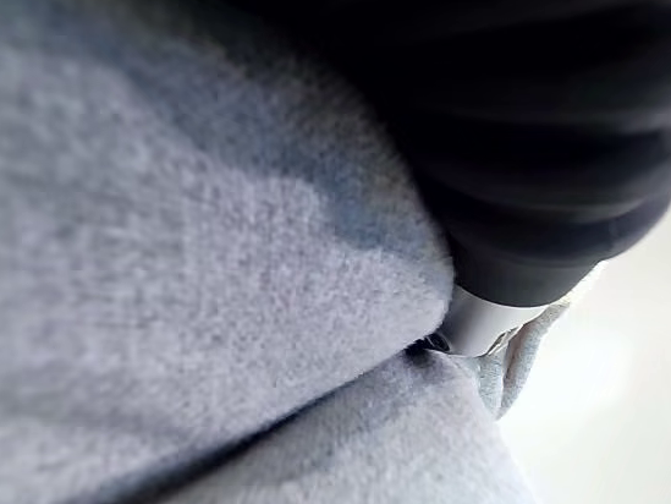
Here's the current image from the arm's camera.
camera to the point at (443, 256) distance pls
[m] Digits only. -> 0.074
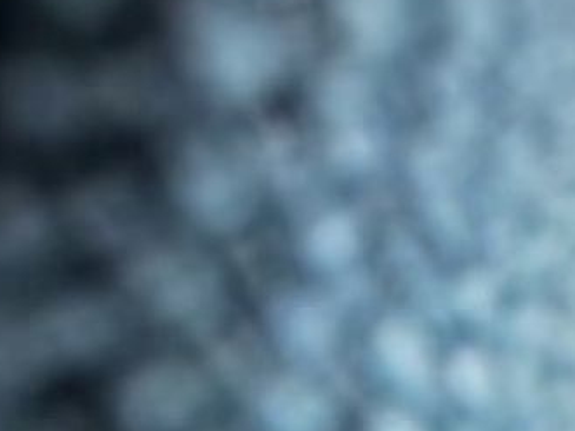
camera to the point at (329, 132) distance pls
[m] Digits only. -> 0.034
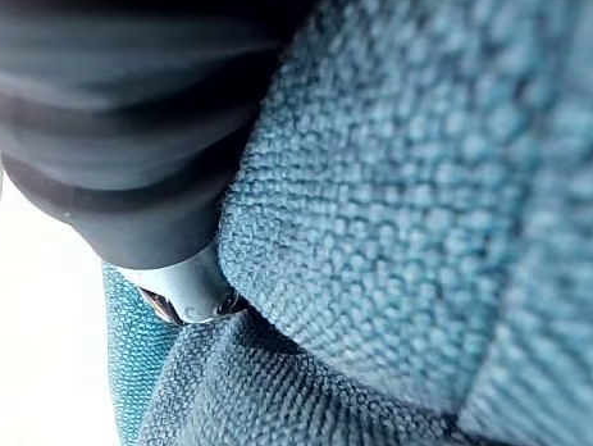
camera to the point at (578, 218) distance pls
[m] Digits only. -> 0.035
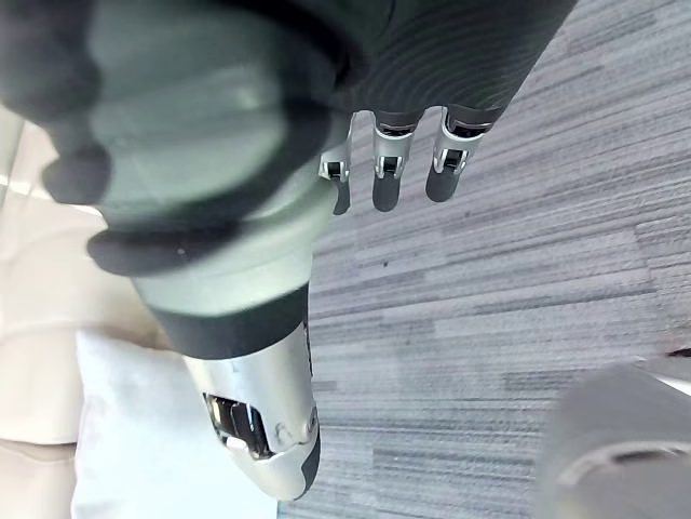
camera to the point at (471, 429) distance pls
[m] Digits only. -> 0.527
